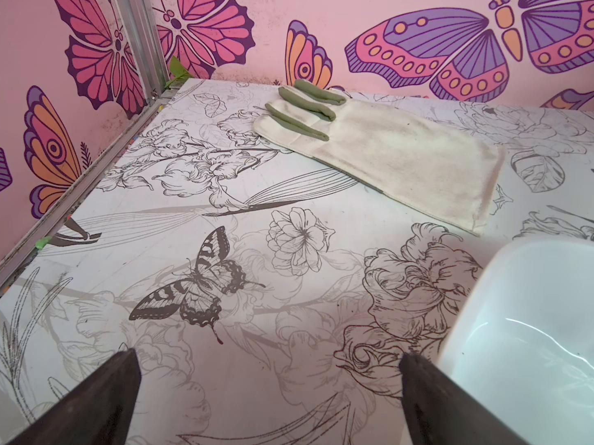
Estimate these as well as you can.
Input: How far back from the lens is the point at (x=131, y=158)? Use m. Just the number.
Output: 0.284
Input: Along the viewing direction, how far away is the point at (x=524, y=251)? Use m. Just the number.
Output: 0.155
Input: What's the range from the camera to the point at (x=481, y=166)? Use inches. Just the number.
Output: 11.3
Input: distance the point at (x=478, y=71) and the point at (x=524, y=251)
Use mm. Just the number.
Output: 319
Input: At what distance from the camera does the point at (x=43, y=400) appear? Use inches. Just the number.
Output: 5.8
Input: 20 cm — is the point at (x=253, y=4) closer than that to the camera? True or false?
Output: false
